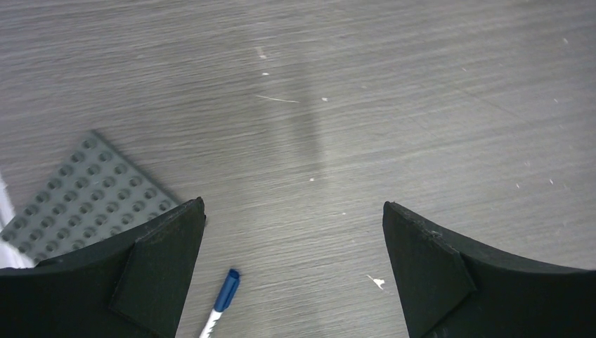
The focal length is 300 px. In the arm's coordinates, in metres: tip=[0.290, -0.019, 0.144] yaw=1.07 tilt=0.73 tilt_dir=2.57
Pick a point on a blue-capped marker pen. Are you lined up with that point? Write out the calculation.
Blue-capped marker pen: pixel (232, 279)
Spot straight below the gripper: (285, 170)
Offset right in the image ≈ -0.050 m
Offset up in the image ≈ -0.104 m
Image right, in the arm's axes = (cos(yaw), sin(yaw)) = (cos(1.07), sin(1.07)) = (0.480, 0.877)
Image up, in the arm's axes = (-sin(yaw), cos(yaw)) = (-0.877, 0.480)
Move = offset right × image right + offset up × image up = -0.050 × (0.480, 0.877) + (-0.104) × (-0.877, 0.480) = (0.067, -0.094) m
Target = tip + move = (0.290, -0.019) + (0.067, -0.094) = (0.357, -0.113) m
Distance to move = √(0.067² + (-0.094)²) = 0.115 m
Lined up (within 0.02 m)? 0.115 ≥ 0.02, so no
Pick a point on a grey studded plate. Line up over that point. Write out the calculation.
Grey studded plate: pixel (98, 198)
Spot straight below the gripper: (285, 170)
Offset right in the image ≈ -0.164 m
Offset up in the image ≈ -0.023 m
Image right, in the arm's axes = (cos(yaw), sin(yaw)) = (cos(1.07), sin(1.07)) = (0.480, 0.877)
Image up, in the arm's axes = (-sin(yaw), cos(yaw)) = (-0.877, 0.480)
Move = offset right × image right + offset up × image up = -0.164 × (0.480, 0.877) + (-0.023) × (-0.877, 0.480) = (-0.059, -0.155) m
Target = tip + move = (0.290, -0.019) + (-0.059, -0.155) = (0.231, -0.174) m
Distance to move = √((-0.059)² + (-0.155)²) = 0.166 m
Already lined up (within 0.02 m)? 0.166 ≥ 0.02, so no
